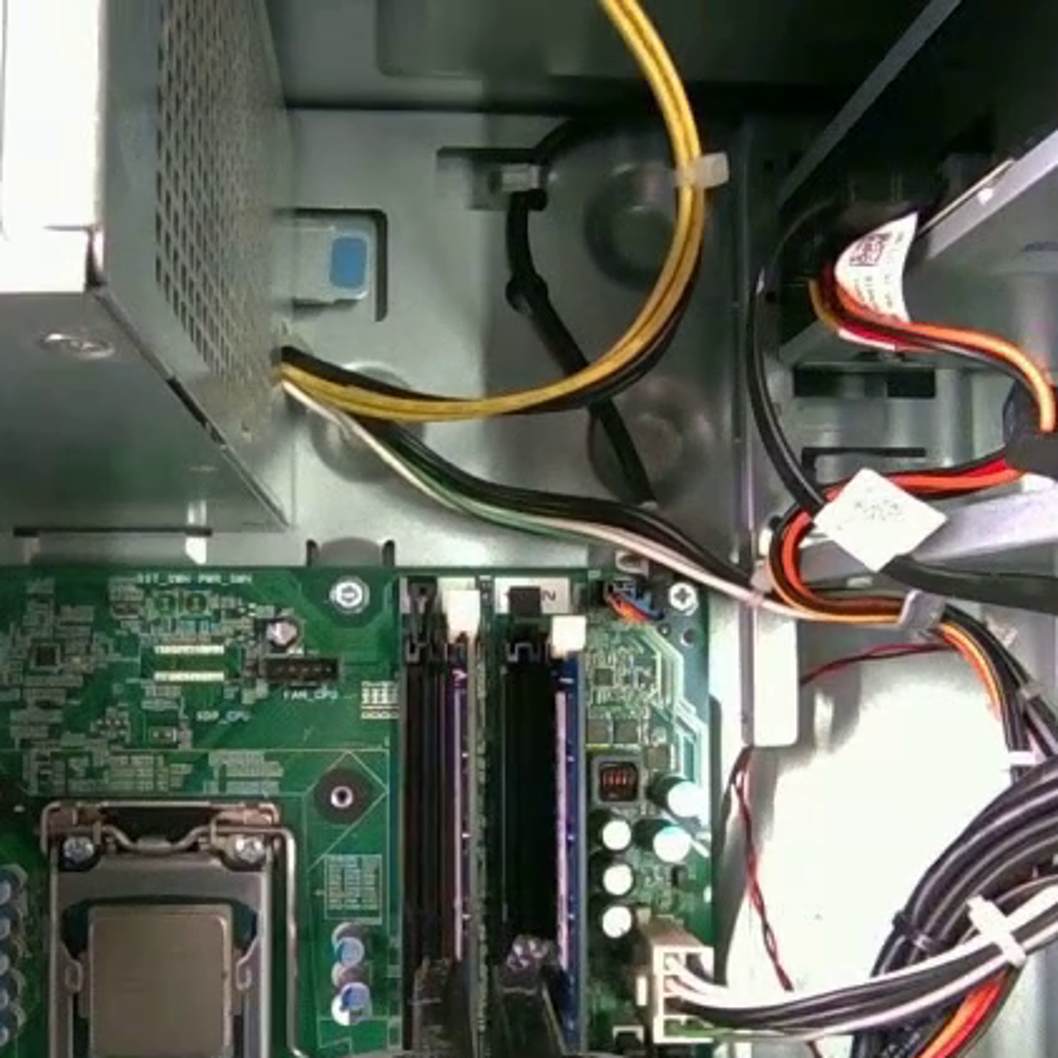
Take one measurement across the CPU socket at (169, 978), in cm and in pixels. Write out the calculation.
Real span ≈ 4.5 cm
Opposite edges: (51, 978), (270, 978)
Span in the image = 270 - 51 = 219 px
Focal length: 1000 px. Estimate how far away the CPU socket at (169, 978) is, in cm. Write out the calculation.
Distance from the camera = focal length · real span / span in the image = 1000 · 4.5 / 219 = 20.5 cm
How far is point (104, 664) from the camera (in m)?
0.21
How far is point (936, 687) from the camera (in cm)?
23.6
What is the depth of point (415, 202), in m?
0.23
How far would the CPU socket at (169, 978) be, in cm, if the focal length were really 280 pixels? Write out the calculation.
Distance from the camera = focal length · real span / span in the image = 280 · 4.5 / 219 = 5.8 cm
